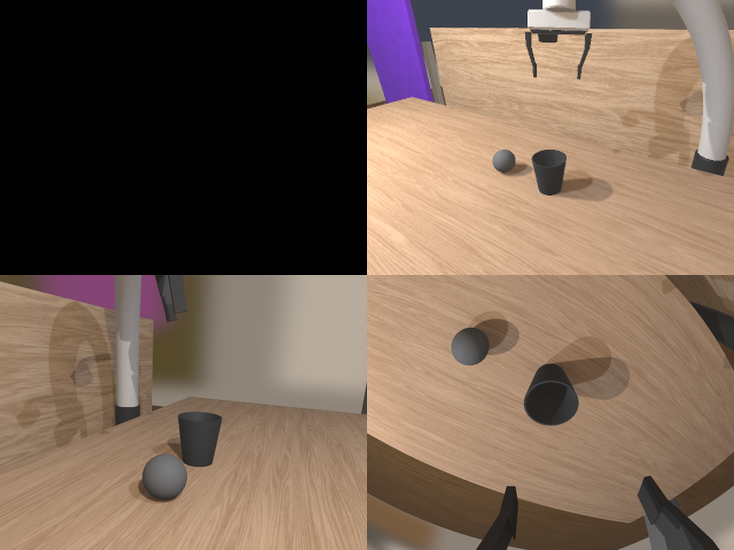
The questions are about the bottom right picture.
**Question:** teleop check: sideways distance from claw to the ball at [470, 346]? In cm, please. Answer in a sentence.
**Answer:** The left/right gap between the gripper fingers and the ball at [470, 346] measures 14 cm left.

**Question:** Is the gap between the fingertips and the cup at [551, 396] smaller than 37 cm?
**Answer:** Yes.

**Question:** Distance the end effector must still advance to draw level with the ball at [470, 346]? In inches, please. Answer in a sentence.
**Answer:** Ignoring sideways offset, the ball at [470, 346] is ahead of the fingertips along the approach axis by 8 in.

